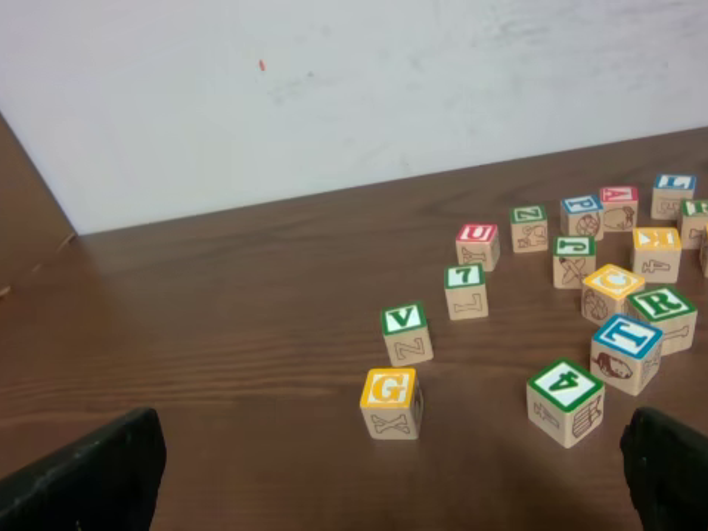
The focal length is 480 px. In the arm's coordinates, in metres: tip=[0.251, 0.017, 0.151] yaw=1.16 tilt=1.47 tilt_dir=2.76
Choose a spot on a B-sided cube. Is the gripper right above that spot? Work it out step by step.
B-sided cube: pixel (564, 390)
Going straight down, the gripper lands: below the picture
Offset right in the picture ≈ 0.072 m
Offset up in the picture ≈ 0.118 m
Picture right, in the arm's axes = (cos(yaw), sin(yaw)) = (cos(1.16), sin(1.16)) = (0.399, 0.917)
Picture up, in the arm's axes = (-sin(yaw), cos(yaw)) = (-0.917, 0.399)
Move = offset right * picture right + offset up * picture up = 0.072 * (0.399, 0.917) + 0.118 * (-0.917, 0.399) = (-0.079, 0.113) m
Target = tip + move = (0.251, 0.017) + (-0.079, 0.113) = (0.172, 0.130) m
Distance to move = sqrt((-0.079)^2 + 0.113^2) = 0.138 m
Lined up (within 0.02 m)? 0.138 >= 0.02, so no
